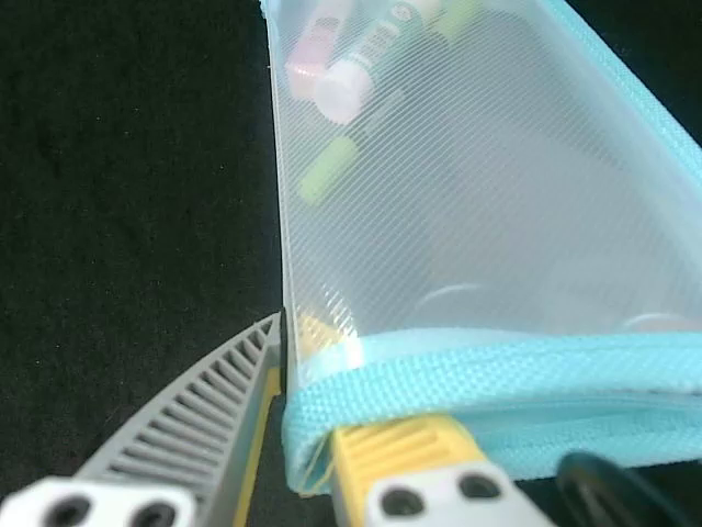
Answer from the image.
How far would I have to move to get from the spot at pixel (525, 29) to the black bench at (120, 220) in a straight line in centimeters? Number only.
20.7
For this image, determine the depth of the black bench at (120, 220). Report lengths in centimeters. Number only.
24.7
Depth estimate for the spot at pixel (234, 233), please. Report lengths in centimeters. Number only.
24.7
What's the depth to the spot at pixel (363, 417) in centimeters? Number only.
8.7
What's the depth to the spot at pixel (525, 29) in centimeters? Number only.
21.6
